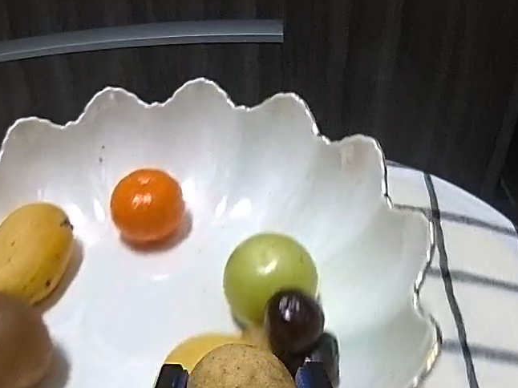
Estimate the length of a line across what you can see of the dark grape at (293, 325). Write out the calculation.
Physical size ≈ 2.8 cm
Endpoints: (268, 300), (314, 346)
Size in pixels = √((314 − 268)² + (346 − 300)²) = 65 px
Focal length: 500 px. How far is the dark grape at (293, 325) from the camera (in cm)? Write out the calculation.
Distance from the camera = focal length × physical size / size in pixels = 500 × 2.8 / 65 = 21.5 cm
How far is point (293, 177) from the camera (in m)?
0.298
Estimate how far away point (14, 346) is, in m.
0.209
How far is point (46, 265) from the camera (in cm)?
26.6
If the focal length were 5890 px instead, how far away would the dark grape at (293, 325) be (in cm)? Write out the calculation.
Distance from the camera = focal length × physical size / size in pixels = 5890 × 2.8 / 65 = 253.7 cm
